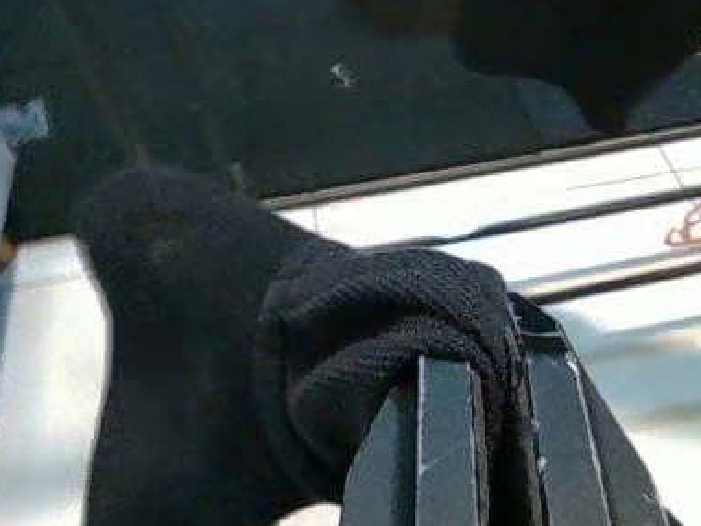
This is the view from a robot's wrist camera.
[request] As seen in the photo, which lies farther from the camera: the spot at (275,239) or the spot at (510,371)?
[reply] spot at (275,239)
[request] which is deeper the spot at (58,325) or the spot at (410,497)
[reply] spot at (58,325)
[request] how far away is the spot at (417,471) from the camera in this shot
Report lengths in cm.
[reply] 6.8
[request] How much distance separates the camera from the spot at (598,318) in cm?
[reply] 95.3
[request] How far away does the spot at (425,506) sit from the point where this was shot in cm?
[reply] 6.4
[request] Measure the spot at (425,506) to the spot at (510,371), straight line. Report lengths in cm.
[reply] 2.2
